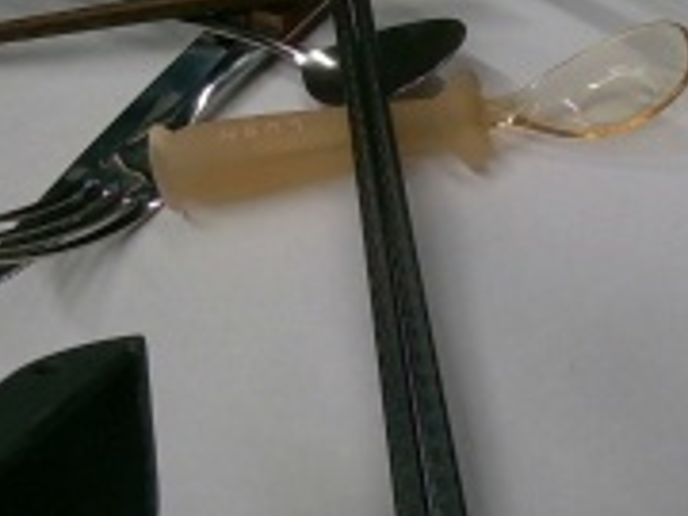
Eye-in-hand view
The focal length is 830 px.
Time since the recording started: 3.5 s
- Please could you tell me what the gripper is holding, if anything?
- Nothing
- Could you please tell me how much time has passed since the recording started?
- 3.5 s
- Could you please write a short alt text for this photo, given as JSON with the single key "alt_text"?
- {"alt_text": "A jumble of utensils on a white surface, including dark chopsticks, a metal fork and a spoon with a clear amber bowl."}
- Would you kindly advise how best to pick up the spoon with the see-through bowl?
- By its thick handle, after moving the chopsticks
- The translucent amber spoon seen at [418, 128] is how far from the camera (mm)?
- 197 millimetres
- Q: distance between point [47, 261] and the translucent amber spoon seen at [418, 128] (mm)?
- 94 millimetres
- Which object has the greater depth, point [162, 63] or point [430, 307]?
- point [162, 63]
